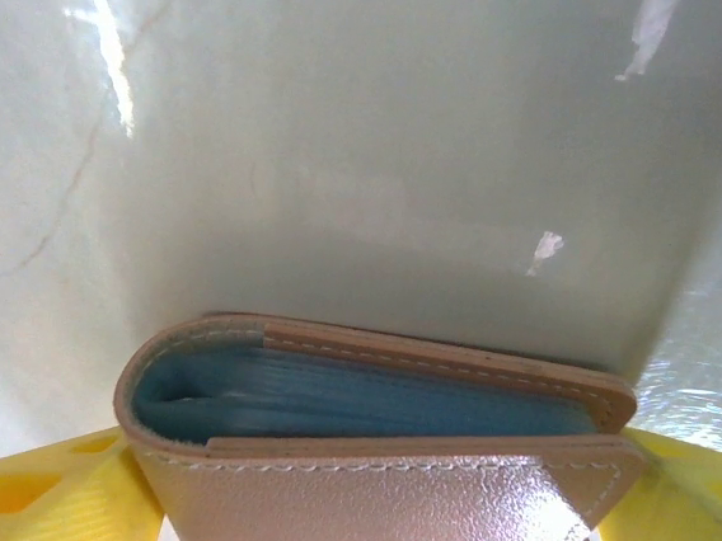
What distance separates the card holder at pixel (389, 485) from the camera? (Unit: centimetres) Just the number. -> 6.8
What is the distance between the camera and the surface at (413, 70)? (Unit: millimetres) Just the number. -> 50
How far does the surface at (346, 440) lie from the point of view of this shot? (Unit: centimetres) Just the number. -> 6.6
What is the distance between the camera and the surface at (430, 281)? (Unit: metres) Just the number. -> 0.069
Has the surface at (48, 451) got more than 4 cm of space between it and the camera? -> Yes.
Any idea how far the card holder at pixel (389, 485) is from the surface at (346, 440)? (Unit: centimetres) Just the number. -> 1.0
